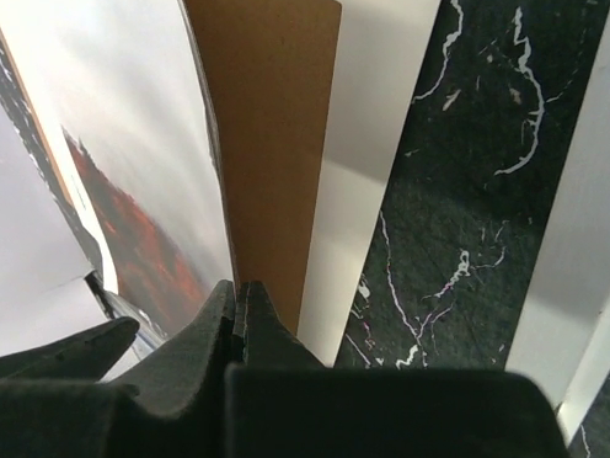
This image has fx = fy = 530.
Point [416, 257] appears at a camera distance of 17cm.
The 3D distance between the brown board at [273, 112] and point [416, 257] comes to 7cm.
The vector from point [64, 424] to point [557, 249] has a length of 12cm.
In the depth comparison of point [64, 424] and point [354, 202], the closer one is point [64, 424].
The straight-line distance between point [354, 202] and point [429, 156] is 4cm.
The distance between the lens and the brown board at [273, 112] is 18cm.
